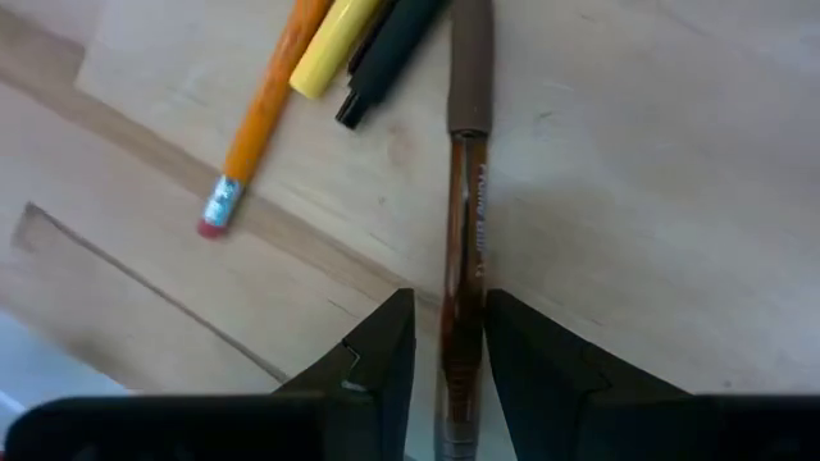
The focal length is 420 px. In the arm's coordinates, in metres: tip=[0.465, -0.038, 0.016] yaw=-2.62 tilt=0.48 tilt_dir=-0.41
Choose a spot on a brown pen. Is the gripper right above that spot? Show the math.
Brown pen: pixel (467, 219)
Spot straight below the gripper: (451, 306)
Error right in the image: about 0.004 m
Error up in the image: about 0.023 m
Image right, in the arm's axes = (cos(yaw), sin(yaw)) = (cos(-2.62), sin(-2.62)) = (-0.867, -0.498)
Image up, in the arm's axes = (-sin(yaw), cos(yaw)) = (0.498, -0.867)
Move = error right * image right + error up * image up = 0.004 * (-0.867, -0.498) + 0.023 * (0.498, -0.867) = (0.008, -0.022) m
Target = tip + move = (0.465, -0.038) + (0.008, -0.022) = (0.473, -0.060) m
Length of the move = sqrt(0.008^2 + (-0.022)^2) = 0.023 m
Lined up (within 0.02 m)? 0.023 >= 0.02, so no
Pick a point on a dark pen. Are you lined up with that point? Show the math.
Dark pen: pixel (390, 58)
Spot straight below the gripper: (451, 306)
Error right in the image: about -0.015 m
Error up in the image: about 0.066 m
Image right, in the arm's axes = (cos(yaw), sin(yaw)) = (cos(-2.62), sin(-2.62)) = (-0.867, -0.498)
Image up, in the arm's axes = (-sin(yaw), cos(yaw)) = (0.498, -0.867)
Move = error right * image right + error up * image up = -0.015 * (-0.867, -0.498) + 0.066 * (0.498, -0.867) = (0.046, -0.050) m
Target = tip + move = (0.465, -0.038) + (0.046, -0.050) = (0.511, -0.088) m
Length of the move = sqrt(0.046^2 + (-0.050)^2) = 0.068 m
Lined up (within 0.02 m)? 0.068 >= 0.02, so no
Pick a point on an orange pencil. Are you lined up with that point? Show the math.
Orange pencil: pixel (263, 109)
Spot straight below the gripper: (451, 306)
Error right in the image: about -0.052 m
Error up in the image: about 0.055 m
Image right, in the arm's axes = (cos(yaw), sin(yaw)) = (cos(-2.62), sin(-2.62)) = (-0.867, -0.498)
Image up, in the arm's axes = (-sin(yaw), cos(yaw)) = (0.498, -0.867)
Move = error right * image right + error up * image up = -0.052 * (-0.867, -0.498) + 0.055 * (0.498, -0.867) = (0.072, -0.022) m
Target = tip + move = (0.465, -0.038) + (0.072, -0.022) = (0.537, -0.060) m
Length of the move = sqrt(0.072^2 + (-0.022)^2) = 0.075 m
Lined up (within 0.02 m)? 0.075 >= 0.02, so no
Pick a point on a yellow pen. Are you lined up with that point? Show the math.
Yellow pen: pixel (336, 46)
Spot straight below the gripper: (451, 306)
Error right in the image: about -0.029 m
Error up in the image: about 0.070 m
Image right, in the arm's axes = (cos(yaw), sin(yaw)) = (cos(-2.62), sin(-2.62)) = (-0.867, -0.498)
Image up, in the arm's axes = (-sin(yaw), cos(yaw)) = (0.498, -0.867)
Move = error right * image right + error up * image up = -0.029 * (-0.867, -0.498) + 0.070 * (0.498, -0.867) = (0.060, -0.046) m
Target = tip + move = (0.465, -0.038) + (0.060, -0.046) = (0.525, -0.084) m
Length of the move = sqrt(0.060^2 + (-0.046)^2) = 0.076 m
Lined up (within 0.02 m)? 0.076 >= 0.02, so no
